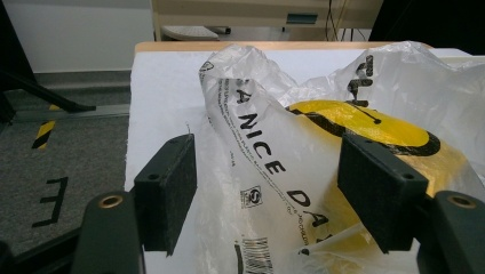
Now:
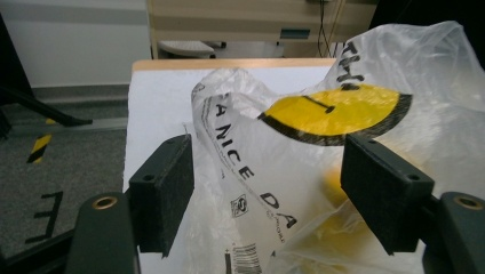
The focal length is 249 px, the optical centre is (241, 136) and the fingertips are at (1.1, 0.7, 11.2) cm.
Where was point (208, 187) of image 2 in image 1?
[217, 174]
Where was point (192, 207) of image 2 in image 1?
[201, 192]
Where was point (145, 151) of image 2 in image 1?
[148, 135]
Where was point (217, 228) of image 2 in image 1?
[227, 218]
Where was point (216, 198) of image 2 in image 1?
[226, 185]
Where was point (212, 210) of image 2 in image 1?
[221, 198]
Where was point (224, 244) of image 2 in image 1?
[234, 235]
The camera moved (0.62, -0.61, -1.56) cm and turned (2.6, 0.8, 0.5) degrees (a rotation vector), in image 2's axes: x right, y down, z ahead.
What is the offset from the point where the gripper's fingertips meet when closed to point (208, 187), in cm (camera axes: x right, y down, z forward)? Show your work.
Same point in image 1: (217, 174)
Lens distortion: small
With the camera's turn undone = (217, 174) rotated by (-2.6, -0.8, -0.5) degrees = (214, 186)
Shift in x = 214 - 208 = 6 px, too small to triangulate
Depth ~ 23.9 cm
Right of the camera = (x - centre x) * depth / focal length = (208 - 241) * 23.9 / 249 = -3.2 cm
Down from the camera = (y - centre y) * depth / focal length = (187 - 136) * 23.9 / 249 = 4.9 cm
From the fingertips = (right, down, depth) - fingertips = (-3.2, 4.9, 23.9) - (1.1, 0.7, 11.2) = (-4.3, 4.2, 12.7) cm
Would closing now pinch that exact spot? no
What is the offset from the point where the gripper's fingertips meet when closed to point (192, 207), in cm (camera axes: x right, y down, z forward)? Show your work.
Same point in image 1: (201, 192)
Lens distortion: small
With the camera's turn undone = (201, 192) rotated by (-2.6, -0.8, -0.5) degrees = (197, 205)
Shift in x = 197 - 192 = 5 px, too small to triangulate
Depth ~ 22.8 cm
Right of the camera = (x - centre x) * depth / focal length = (192 - 241) * 22.8 / 249 = -4.5 cm
Down from the camera = (y - centre y) * depth / focal length = (207 - 136) * 22.8 / 249 = 6.5 cm
From the fingertips = (right, down, depth) - fingertips = (-4.5, 6.5, 22.8) - (1.1, 0.7, 11.2) = (-5.6, 5.8, 11.6) cm
Would closing now pinch that exact spot? no
